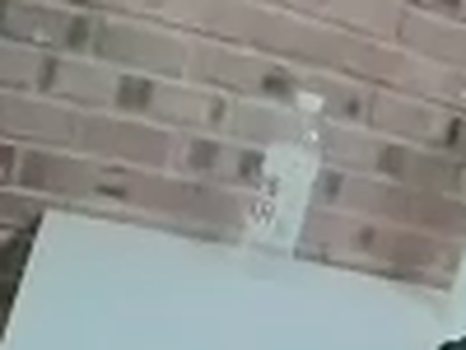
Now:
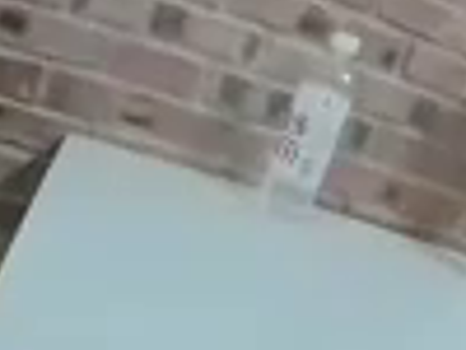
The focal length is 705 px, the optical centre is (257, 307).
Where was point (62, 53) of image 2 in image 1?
[34, 132]
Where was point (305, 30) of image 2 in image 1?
[269, 89]
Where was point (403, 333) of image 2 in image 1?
out of view
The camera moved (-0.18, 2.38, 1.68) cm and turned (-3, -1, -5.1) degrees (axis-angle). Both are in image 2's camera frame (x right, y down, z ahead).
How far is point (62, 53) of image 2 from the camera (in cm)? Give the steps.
In image 1: (34, 132)
Lens distortion: too large to triangulate
Estimated depth: about 80.4 cm
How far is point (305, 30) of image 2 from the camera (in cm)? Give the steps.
In image 1: (269, 89)
Lens distortion: too large to triangulate
Estimated depth: about 84.2 cm
